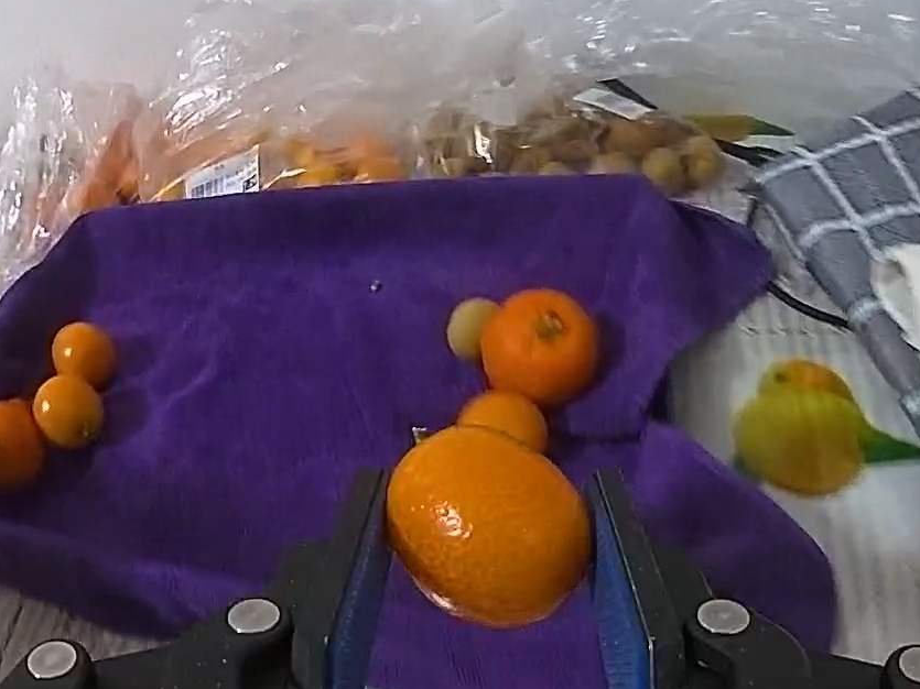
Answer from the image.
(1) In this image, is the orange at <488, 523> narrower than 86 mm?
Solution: Yes.
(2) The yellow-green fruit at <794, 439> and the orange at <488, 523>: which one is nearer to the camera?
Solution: The orange.
